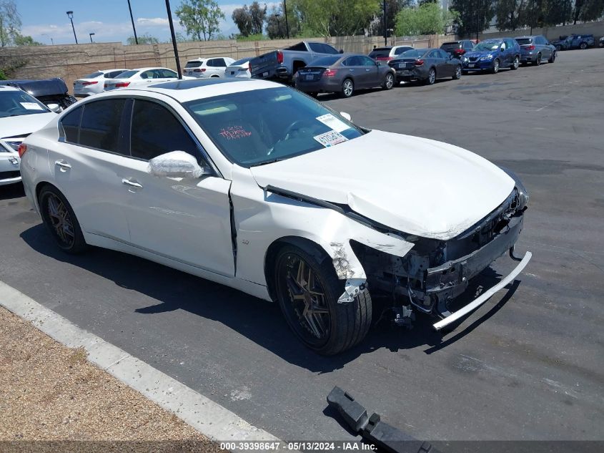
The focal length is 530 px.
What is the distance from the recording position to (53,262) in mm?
5680

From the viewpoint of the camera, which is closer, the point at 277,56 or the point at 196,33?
the point at 277,56

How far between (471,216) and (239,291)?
7.19 feet

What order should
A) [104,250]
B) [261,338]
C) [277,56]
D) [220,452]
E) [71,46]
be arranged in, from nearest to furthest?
1. [220,452]
2. [261,338]
3. [104,250]
4. [277,56]
5. [71,46]

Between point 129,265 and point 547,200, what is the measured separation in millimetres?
4912

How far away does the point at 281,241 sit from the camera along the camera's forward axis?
3498 mm

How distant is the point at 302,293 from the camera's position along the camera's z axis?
3.60 metres

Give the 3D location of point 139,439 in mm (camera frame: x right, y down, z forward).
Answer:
(-896, 1172, 2951)

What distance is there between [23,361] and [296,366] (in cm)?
197

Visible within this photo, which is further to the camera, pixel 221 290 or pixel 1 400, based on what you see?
pixel 221 290

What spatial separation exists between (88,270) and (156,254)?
127 centimetres

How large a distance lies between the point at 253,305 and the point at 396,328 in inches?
47.9

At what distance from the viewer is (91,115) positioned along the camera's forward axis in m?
5.17

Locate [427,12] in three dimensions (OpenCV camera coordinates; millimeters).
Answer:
(16649, -28284, 70750)

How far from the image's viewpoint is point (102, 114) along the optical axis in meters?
5.05

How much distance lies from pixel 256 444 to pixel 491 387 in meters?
1.44

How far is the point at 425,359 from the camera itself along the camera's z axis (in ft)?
11.7

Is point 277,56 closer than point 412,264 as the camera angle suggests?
No

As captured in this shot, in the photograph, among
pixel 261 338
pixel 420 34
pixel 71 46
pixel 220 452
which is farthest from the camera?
pixel 420 34

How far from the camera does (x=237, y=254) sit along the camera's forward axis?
387 cm

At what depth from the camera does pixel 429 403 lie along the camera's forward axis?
3137 millimetres

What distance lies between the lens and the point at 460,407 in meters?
3.07

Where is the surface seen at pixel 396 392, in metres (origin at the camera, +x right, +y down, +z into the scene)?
(0.57, 1.01, 3.25)
